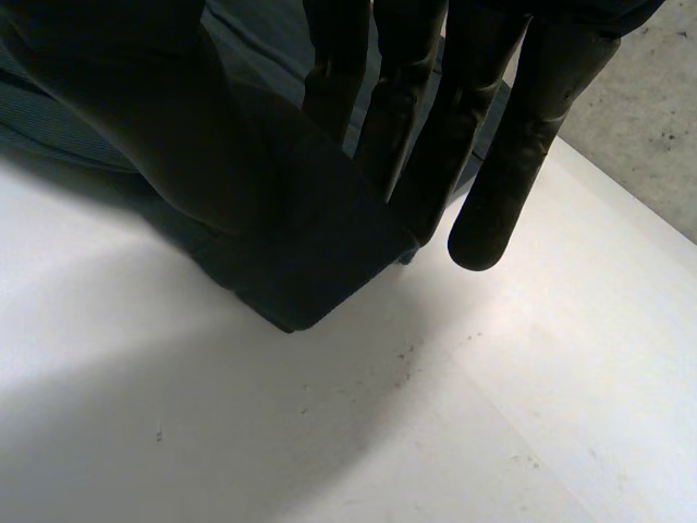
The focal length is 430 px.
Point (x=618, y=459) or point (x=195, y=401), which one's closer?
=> Point (x=195, y=401), I think.
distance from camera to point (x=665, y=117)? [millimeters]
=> The depth is 524 millimeters.
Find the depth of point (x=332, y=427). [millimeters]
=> 123 millimeters, roughly.
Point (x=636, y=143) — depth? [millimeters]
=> Close to 549 millimeters.
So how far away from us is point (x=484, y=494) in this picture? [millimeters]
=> That's 129 millimeters.
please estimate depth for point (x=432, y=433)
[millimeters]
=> 136 millimeters or so.
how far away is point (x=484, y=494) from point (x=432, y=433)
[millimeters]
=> Somewhere around 22 millimeters.
